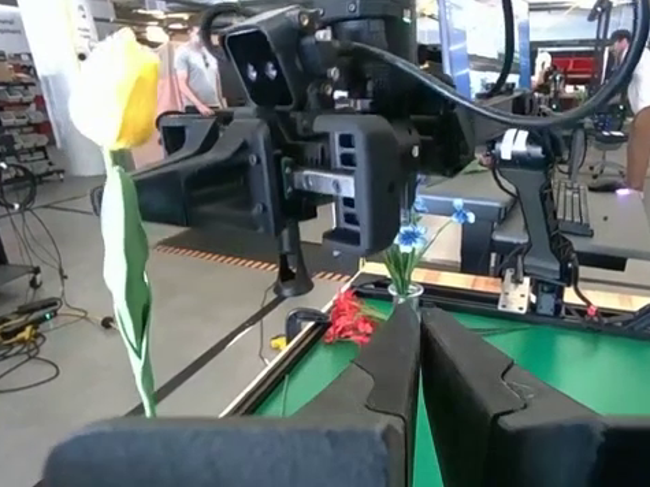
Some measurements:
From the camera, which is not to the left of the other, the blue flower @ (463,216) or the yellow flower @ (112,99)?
The blue flower.
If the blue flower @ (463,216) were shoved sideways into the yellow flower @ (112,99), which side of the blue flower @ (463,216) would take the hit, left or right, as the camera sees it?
Left.
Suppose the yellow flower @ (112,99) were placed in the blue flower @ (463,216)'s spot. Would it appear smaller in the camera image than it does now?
Yes.
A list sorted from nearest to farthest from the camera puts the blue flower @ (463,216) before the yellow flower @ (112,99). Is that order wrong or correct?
Wrong.
